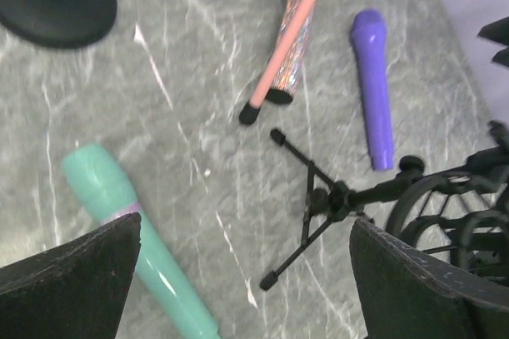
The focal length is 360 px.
what's the forward distance to the mint green microphone from the fingertips along the gripper's axis
(Unit: inches) Just the number.
=> 4.1
The gripper tips — how far from the black round-base stand near [57, 11] (inches)? Just the number.
=> 12.2
how much further forward from fingertips to the small black tripod stand near [339, 202]
(Unit: inches) Just the number.
=> 5.0
Horizontal alignment with the mint green microphone requires moving which way, left or right?
=> left
